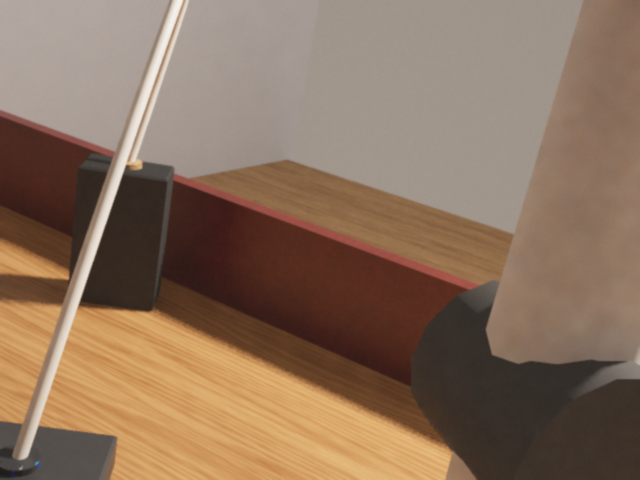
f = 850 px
I need to know if the point at (634, 12) is closer than 27 inches to the camera.
Yes
Find the distance between the point at (197, 470) and the camera. Answer in inches. Roughly is fine.
Around 24 inches
How far back from the lens is the point at (61, 252) in inches? Roughly is fine.
Around 38 inches
Compute the norm of the vector from the point at (32, 437) to the point at (197, 470). Answer in inches. Roughly is fine.
Around 5 inches
Please tell me whether the point at (66, 218) or the point at (600, 62) is farther from the camera.
The point at (66, 218)
Which is the more distant of the point at (32, 437) and the point at (102, 170)?
The point at (102, 170)
What's the 3D distance the point at (634, 12) to the point at (102, 170) in inches? Roughly is fine.
Around 22 inches
How far apart, point to point, are the point at (61, 252) and the point at (600, 62) in inches? Roughly is fine.
Around 29 inches
